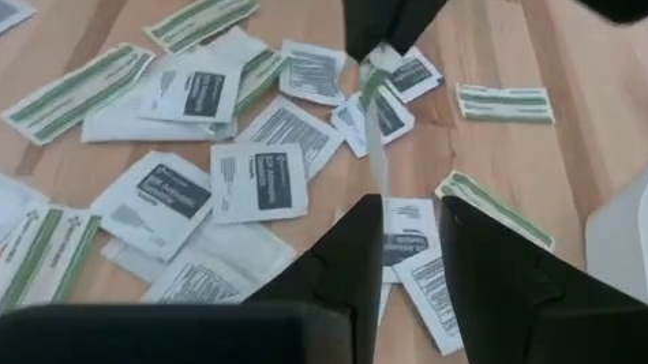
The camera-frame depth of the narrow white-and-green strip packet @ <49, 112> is 10 in.
